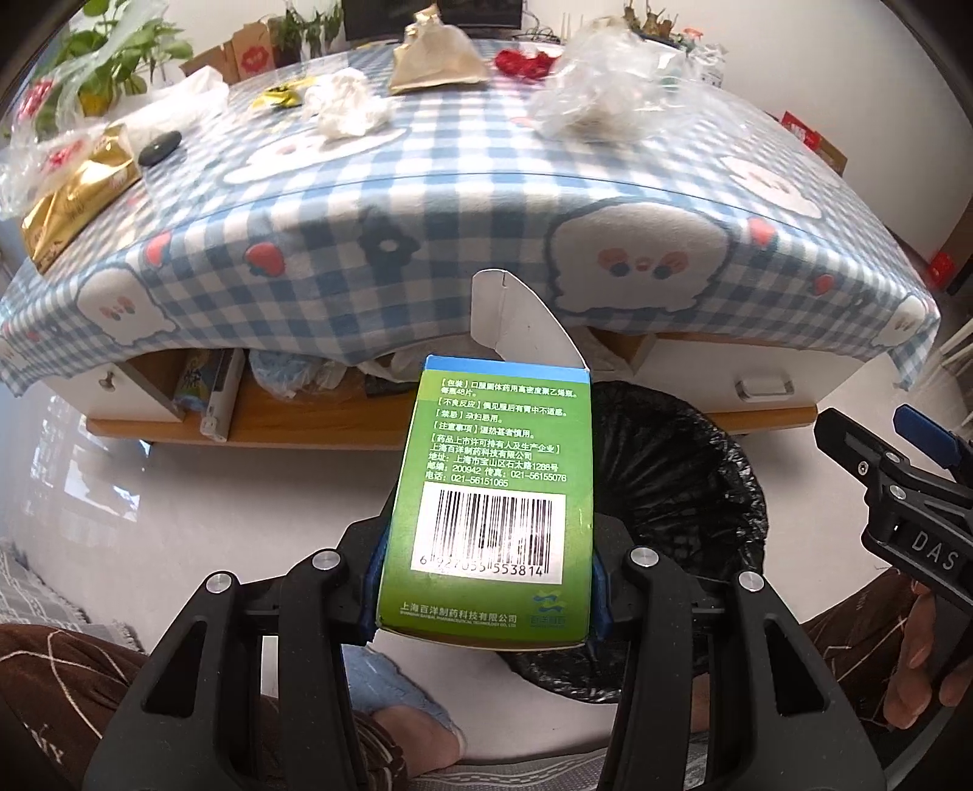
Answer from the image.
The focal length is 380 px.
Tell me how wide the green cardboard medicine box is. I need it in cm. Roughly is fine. It's about 5 centimeters across.
